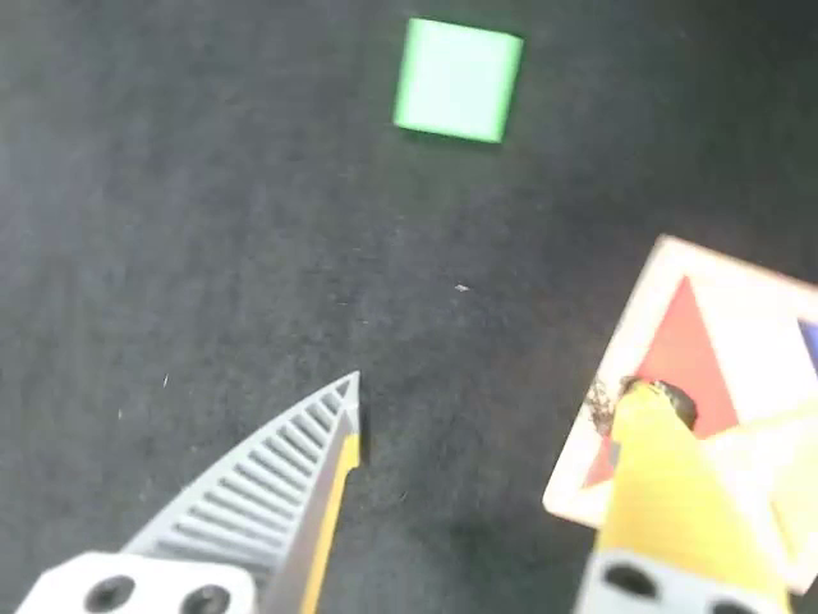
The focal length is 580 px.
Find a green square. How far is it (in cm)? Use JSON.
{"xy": [459, 79], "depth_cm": 19.4}
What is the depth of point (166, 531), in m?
0.08
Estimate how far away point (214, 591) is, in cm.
7.1
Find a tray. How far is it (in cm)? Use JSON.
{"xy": [601, 436], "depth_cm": 23.3}
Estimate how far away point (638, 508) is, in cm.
8.7
